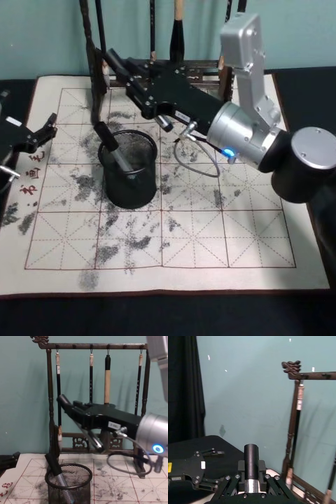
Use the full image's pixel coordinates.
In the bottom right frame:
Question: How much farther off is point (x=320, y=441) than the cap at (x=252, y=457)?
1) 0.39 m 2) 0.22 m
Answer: 2

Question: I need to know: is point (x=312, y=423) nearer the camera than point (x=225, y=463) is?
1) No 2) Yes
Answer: 2

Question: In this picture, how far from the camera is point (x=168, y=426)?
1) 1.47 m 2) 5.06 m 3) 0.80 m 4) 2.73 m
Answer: 3

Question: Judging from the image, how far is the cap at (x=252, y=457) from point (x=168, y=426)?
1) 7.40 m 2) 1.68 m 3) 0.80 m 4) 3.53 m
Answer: 3

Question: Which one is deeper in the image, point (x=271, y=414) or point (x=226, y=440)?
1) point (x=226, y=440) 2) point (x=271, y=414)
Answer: 1

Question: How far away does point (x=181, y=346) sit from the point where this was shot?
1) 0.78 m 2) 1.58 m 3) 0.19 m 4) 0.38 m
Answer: 1

